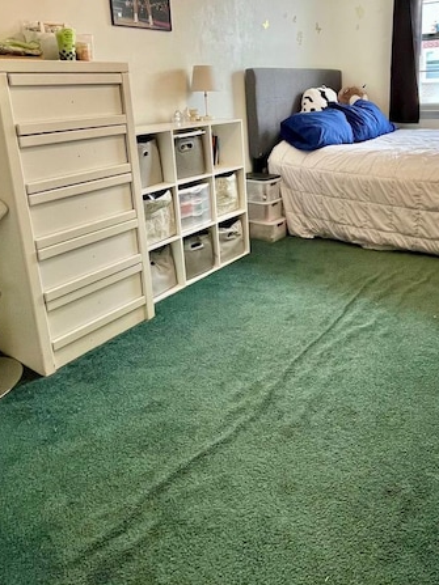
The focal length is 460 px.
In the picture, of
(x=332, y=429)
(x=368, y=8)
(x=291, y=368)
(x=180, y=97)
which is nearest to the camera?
(x=332, y=429)

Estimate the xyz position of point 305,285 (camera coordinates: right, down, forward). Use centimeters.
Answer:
(51, -6, 264)

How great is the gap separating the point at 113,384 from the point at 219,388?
1.45ft

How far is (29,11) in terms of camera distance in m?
2.09

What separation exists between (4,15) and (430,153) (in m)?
2.49

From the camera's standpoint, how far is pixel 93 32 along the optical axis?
235 cm

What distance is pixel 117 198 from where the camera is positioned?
2.24 metres

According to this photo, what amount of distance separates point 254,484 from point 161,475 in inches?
11.4

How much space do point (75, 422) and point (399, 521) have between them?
3.71 ft

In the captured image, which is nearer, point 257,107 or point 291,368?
point 291,368

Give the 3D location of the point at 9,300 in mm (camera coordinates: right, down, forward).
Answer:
(-859, -5, 2162)

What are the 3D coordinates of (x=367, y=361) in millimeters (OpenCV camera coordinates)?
(624, 272, 1924)

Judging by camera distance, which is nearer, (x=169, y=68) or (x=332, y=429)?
(x=332, y=429)

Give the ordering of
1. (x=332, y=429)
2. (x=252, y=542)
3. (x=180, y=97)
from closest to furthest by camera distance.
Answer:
(x=252, y=542) < (x=332, y=429) < (x=180, y=97)

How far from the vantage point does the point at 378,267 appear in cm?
274

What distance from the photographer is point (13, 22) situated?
2058 millimetres

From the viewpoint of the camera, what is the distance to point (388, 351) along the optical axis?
1.96 meters

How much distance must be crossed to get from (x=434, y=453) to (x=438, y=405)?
0.23m

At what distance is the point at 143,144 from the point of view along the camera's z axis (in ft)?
8.03

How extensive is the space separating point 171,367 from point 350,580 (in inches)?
43.0

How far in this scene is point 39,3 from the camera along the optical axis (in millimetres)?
2117

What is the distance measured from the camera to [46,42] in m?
2.14

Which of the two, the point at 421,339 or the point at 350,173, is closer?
the point at 421,339
